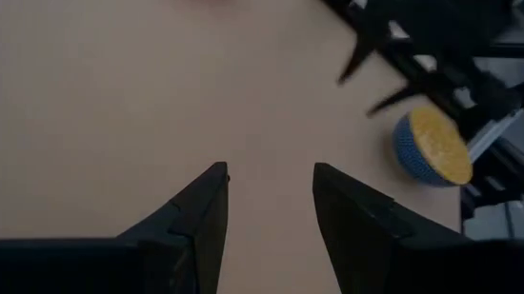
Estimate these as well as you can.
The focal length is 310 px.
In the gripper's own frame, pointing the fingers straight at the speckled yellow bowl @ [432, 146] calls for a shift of 250 mm right and 120 mm down.
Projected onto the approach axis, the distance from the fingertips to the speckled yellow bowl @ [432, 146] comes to 304 mm.
